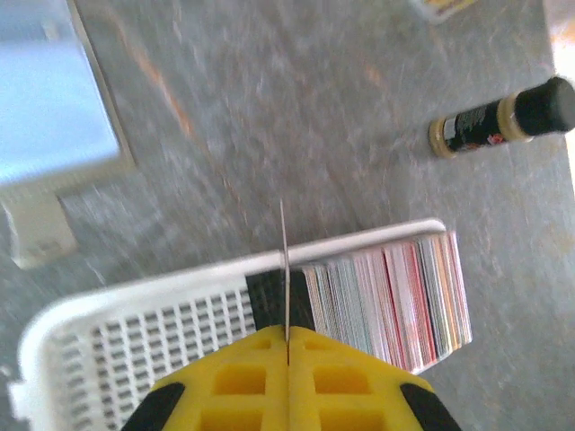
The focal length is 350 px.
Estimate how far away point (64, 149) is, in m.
0.174
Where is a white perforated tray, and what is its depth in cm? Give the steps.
Position in the image: (94, 350)
Edges: (22, 379), (254, 326)
Size in the image = √((254 − 22)² + (379 − 326)²) = 238 px
True size ≈ 12.1 cm
Depth = focal length × true size ÷ size in the image = 350 × 12.1 ÷ 238 = 17.8 cm
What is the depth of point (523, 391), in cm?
39.7
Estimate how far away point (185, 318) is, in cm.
20.6
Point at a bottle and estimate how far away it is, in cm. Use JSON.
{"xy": [537, 111], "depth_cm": 24.9}
